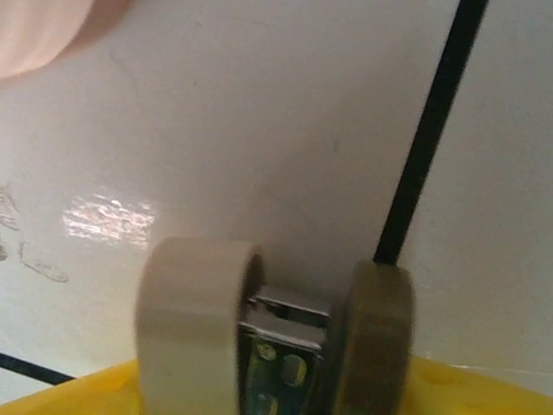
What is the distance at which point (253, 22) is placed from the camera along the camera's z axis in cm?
7.7

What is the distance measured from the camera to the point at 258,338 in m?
0.07

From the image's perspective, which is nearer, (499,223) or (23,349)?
(499,223)

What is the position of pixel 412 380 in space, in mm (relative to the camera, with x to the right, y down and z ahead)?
(21, 27, 78)

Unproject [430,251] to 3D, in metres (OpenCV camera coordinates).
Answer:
(0.026, 0.007, 0.085)

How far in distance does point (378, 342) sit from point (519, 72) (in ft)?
0.14

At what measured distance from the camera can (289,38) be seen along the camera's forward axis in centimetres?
7.7

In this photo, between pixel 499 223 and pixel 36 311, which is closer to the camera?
pixel 499 223

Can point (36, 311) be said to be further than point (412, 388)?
Yes

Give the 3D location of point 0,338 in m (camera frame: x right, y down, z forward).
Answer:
(-0.060, 0.028, 0.106)

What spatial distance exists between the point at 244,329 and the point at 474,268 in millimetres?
40

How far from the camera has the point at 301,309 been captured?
0.262 ft

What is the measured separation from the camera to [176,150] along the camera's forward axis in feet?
0.28

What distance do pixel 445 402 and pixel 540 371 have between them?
2.9 cm

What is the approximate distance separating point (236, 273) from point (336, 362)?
0.065 ft

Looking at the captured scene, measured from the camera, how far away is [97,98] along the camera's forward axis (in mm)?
85

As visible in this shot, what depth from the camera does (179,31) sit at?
79 millimetres

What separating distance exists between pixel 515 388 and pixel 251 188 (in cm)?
5.1

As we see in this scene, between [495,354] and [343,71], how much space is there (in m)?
0.06

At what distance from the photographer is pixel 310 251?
0.09 meters

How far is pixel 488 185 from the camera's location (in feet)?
0.26
